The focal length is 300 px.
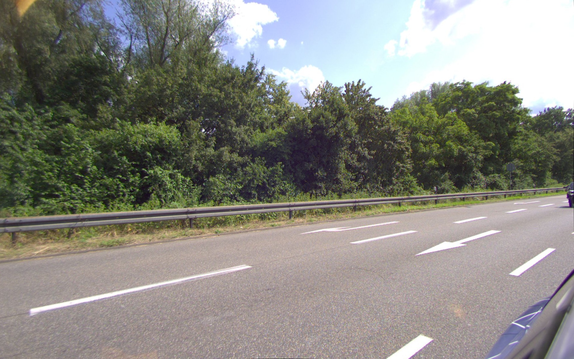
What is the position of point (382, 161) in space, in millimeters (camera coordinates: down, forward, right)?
(-1002, 21805, 7314)

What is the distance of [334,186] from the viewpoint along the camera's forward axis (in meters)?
17.8

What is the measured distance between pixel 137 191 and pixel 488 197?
25.2m

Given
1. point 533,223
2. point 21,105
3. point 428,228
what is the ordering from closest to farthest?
point 428,228
point 533,223
point 21,105

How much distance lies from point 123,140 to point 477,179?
108 ft

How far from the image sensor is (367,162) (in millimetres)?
20783

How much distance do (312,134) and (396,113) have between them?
16.6m

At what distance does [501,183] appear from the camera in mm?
31286

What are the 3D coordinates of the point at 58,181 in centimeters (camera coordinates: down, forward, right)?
(17, 1003, -761)

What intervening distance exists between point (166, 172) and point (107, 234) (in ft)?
14.3

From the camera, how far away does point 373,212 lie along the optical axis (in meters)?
14.0

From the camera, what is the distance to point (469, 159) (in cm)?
3014

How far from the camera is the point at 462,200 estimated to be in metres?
20.7

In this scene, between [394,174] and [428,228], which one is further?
[394,174]

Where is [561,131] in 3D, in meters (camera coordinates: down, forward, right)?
(-7.24, 50.00, 46.96)

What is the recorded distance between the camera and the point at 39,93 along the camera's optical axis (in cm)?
2029

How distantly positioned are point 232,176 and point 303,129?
455 cm

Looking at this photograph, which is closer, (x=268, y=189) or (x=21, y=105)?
(x=268, y=189)

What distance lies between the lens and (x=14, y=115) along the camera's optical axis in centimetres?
1569

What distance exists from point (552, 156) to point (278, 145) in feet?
154

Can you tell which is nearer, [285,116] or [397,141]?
[397,141]

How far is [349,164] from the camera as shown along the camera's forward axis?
2042 centimetres

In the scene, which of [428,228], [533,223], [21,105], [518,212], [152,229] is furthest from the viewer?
[21,105]
